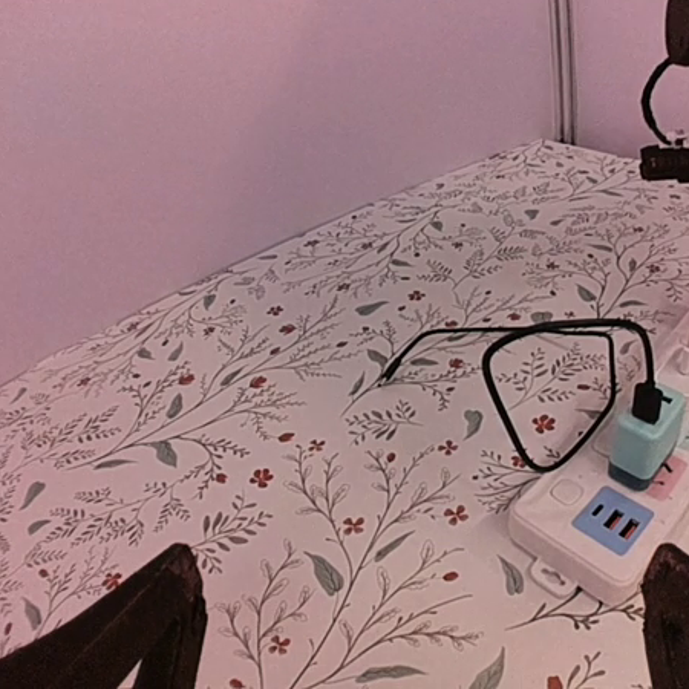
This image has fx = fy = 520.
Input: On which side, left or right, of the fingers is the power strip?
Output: right
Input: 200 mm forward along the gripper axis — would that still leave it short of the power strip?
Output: No
